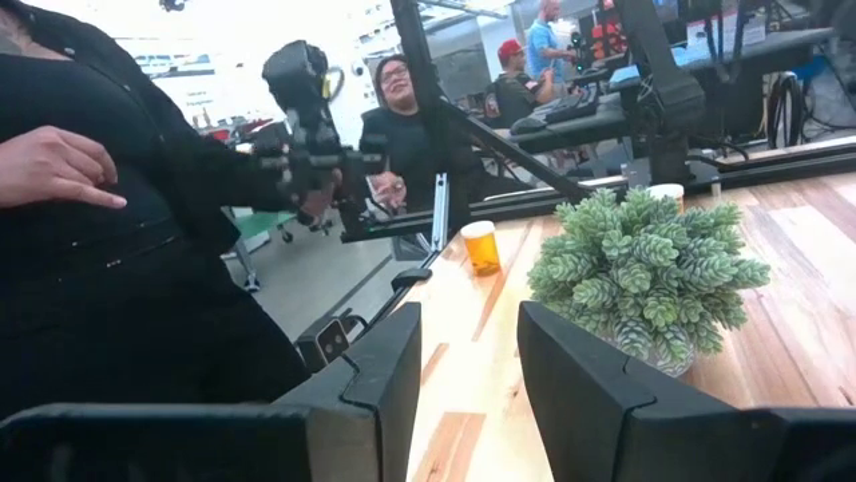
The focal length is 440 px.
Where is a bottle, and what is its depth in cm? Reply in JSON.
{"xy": [480, 248], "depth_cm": 59.2}
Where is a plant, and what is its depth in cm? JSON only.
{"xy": [649, 269], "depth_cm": 27.5}
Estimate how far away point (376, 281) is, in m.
2.993
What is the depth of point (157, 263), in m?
0.507
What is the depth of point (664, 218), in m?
0.306
